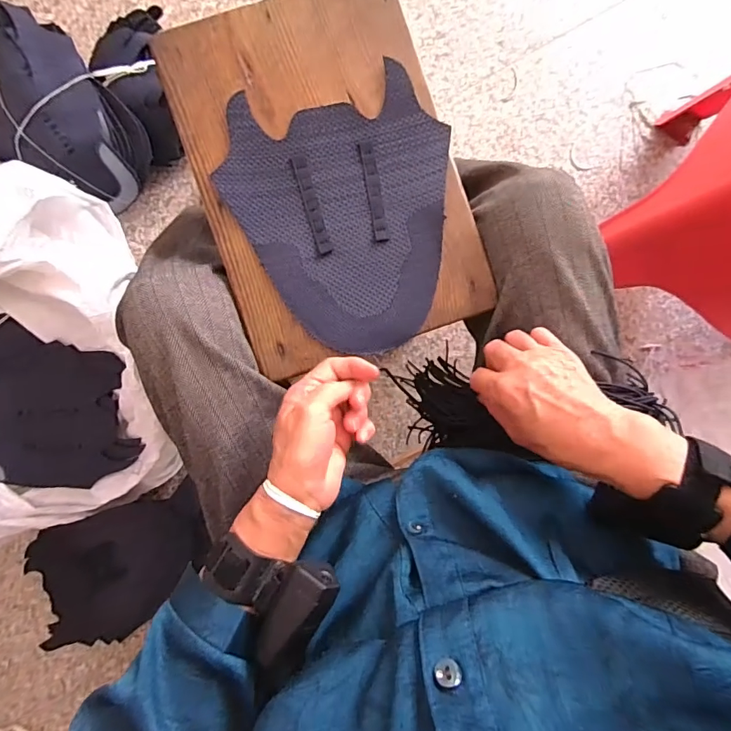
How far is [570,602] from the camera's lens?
0.697 ft

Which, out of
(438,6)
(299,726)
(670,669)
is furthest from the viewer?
(438,6)

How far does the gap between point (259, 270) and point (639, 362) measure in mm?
743

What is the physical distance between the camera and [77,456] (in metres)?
0.675

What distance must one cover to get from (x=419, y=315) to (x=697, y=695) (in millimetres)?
304

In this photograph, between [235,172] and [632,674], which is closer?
[632,674]

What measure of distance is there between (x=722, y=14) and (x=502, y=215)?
0.901 m

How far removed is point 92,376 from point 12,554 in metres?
0.431

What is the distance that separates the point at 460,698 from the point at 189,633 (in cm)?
19.3

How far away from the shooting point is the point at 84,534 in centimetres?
74.9

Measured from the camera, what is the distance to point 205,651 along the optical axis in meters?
0.290

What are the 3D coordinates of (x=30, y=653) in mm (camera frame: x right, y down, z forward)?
(-612, 526, 804)

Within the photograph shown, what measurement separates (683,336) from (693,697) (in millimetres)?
828

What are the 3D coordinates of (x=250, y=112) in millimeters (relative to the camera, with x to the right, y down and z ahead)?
(-104, -230, 400)

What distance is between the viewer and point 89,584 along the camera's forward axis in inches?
27.74

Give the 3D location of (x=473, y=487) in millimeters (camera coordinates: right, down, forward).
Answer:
(84, 94, 340)

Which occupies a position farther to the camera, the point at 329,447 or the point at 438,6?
the point at 438,6

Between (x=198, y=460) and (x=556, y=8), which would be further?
(x=556, y=8)

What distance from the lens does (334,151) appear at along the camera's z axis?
40.1 centimetres

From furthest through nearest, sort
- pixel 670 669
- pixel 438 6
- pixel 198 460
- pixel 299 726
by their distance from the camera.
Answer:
pixel 438 6
pixel 198 460
pixel 299 726
pixel 670 669

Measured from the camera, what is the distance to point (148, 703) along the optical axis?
270 millimetres

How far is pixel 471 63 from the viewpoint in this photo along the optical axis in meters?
0.822

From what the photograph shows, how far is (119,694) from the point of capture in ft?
0.877
